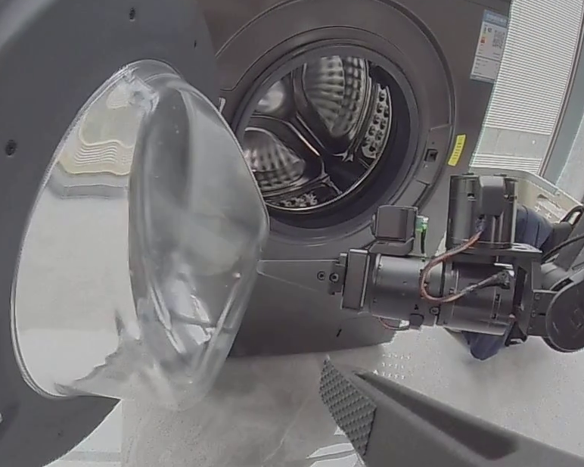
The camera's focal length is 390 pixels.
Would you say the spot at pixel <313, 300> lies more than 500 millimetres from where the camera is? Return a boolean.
True
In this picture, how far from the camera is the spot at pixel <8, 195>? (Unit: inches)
The estimated depth of the spot at pixel <8, 195> from the camera is 6 inches.
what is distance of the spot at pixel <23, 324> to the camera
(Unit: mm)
The z-distance from the camera to the spot at pixel <23, 324> is 194 millimetres.
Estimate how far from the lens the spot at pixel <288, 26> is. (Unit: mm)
The spot at pixel <288, 26> has a depth from the camera of 480 millimetres.
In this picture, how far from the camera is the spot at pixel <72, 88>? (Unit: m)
Looking through the camera, the spot at pixel <72, 88> is about 0.18 metres away.
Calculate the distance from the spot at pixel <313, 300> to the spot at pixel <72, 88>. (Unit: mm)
A string stretched from the spot at pixel <313, 300> to the spot at pixel <72, 88> would measure 646 millimetres.
